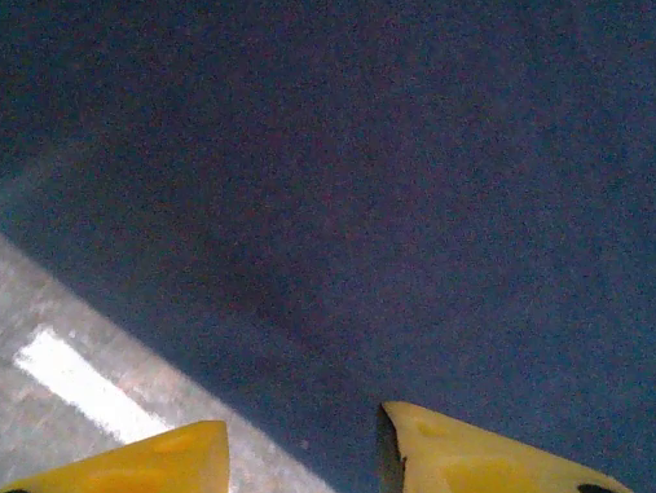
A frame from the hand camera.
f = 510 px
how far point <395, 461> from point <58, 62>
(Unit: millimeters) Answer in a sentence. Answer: Point <395, 461> and point <58, 62> are 94 mm apart.
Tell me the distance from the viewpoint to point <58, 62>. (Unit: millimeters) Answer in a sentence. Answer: The camera depth at point <58, 62> is 96 mm.
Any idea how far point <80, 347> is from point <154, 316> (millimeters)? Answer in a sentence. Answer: A straight line from point <80, 347> to point <154, 316> would be 19 mm long.
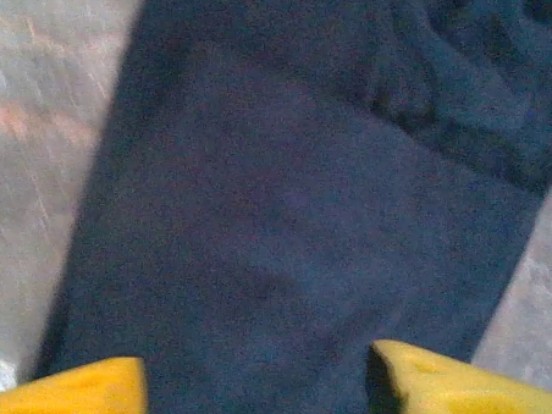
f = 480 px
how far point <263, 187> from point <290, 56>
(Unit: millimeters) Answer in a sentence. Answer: Point <263, 187> and point <290, 56> are 60 mm apart.
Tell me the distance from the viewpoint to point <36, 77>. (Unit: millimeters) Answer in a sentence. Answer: The camera depth at point <36, 77> is 171 mm.
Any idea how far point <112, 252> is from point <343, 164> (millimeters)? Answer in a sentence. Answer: A straight line from point <112, 252> to point <343, 164> would be 116 mm long.
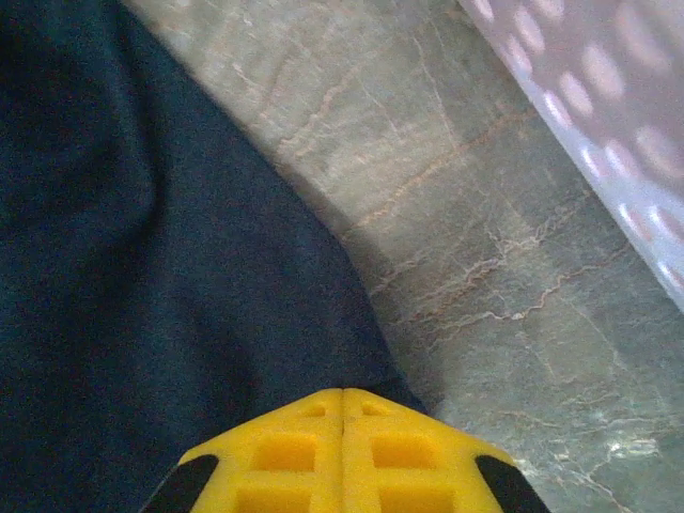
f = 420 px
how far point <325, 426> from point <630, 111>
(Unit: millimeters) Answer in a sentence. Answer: Point <325, 426> and point <630, 111> are 71 mm apart.
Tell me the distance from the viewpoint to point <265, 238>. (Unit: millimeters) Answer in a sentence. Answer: The camera depth at point <265, 238> is 133 mm.
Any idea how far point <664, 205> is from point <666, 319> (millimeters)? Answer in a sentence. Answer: A straight line from point <664, 205> to point <666, 319> would be 55 mm long.
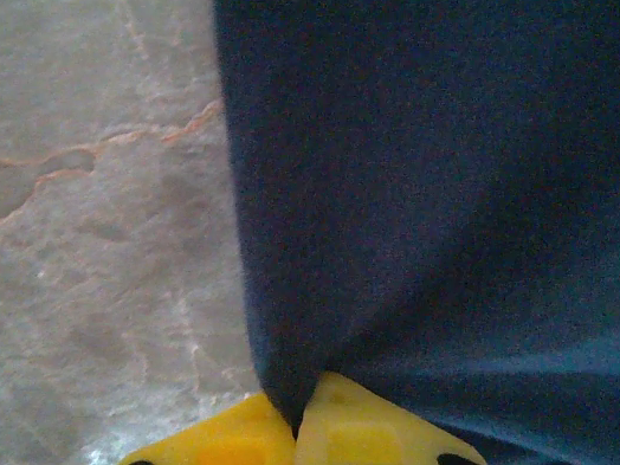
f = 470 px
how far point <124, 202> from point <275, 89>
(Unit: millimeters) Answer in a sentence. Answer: Point <124, 202> and point <275, 89> are 35 mm apart.
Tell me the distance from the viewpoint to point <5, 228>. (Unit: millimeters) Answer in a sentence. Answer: The camera depth at point <5, 228> is 86 mm.
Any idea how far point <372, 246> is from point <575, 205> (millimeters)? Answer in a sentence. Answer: A straight line from point <372, 246> to point <575, 205> would be 40 mm long.
